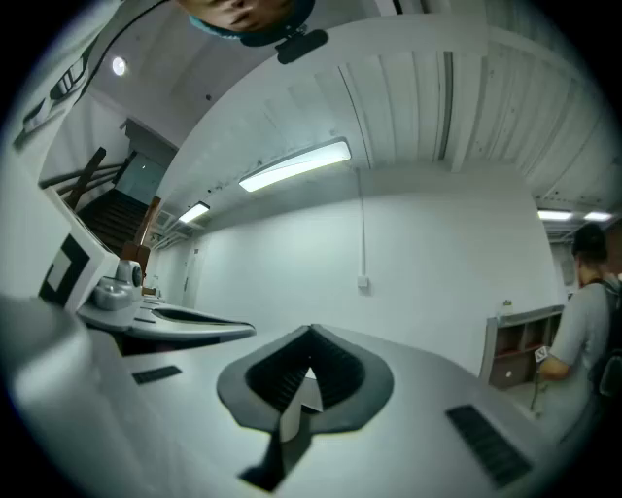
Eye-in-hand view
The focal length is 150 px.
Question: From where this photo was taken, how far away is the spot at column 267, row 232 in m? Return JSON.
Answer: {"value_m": 1.88}

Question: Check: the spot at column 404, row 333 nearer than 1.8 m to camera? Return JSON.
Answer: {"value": true}

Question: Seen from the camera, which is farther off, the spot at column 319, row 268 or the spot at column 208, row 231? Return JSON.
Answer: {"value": "spot at column 208, row 231"}

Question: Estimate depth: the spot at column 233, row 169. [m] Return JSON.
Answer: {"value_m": 1.59}

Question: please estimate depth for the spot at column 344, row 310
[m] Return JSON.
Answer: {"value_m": 1.19}

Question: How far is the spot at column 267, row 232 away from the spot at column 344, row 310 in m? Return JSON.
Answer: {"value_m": 1.34}

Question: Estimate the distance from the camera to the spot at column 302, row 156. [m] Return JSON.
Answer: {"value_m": 1.05}

